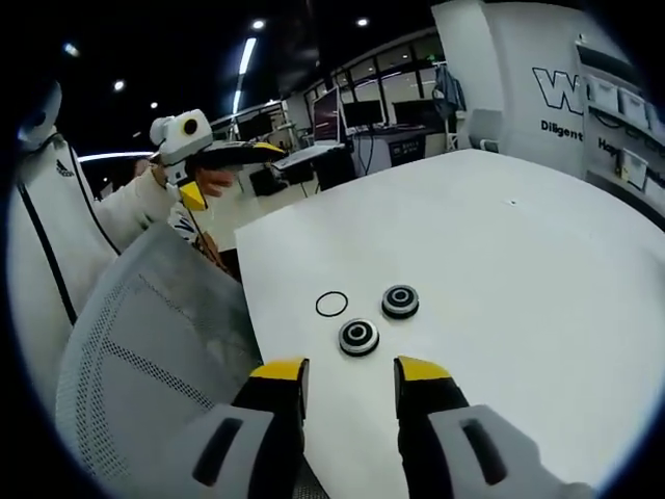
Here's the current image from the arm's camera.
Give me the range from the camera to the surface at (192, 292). about 0.250 meters
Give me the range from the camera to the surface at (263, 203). about 3.299 meters
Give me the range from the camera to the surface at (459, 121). about 1.880 meters
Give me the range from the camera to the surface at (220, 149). about 0.247 meters
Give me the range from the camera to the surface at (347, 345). about 0.209 meters
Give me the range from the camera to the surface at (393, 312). about 0.236 meters
